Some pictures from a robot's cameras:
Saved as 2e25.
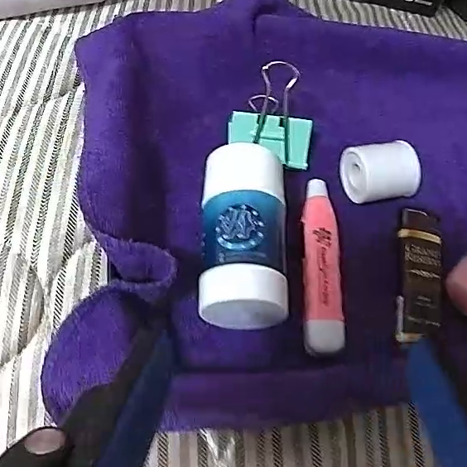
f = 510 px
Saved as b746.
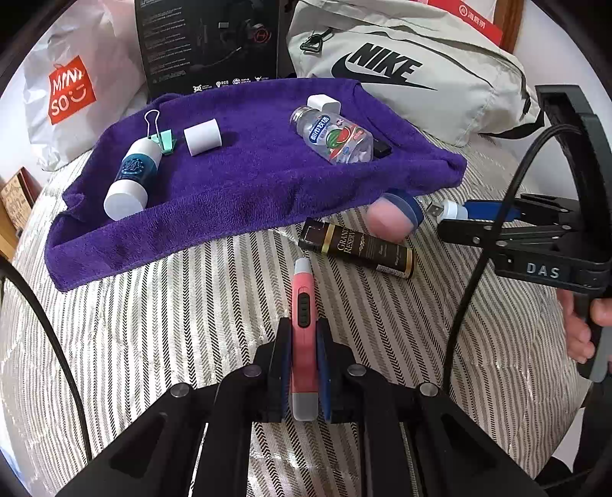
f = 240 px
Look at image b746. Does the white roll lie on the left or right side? Left
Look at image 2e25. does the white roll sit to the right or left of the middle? Right
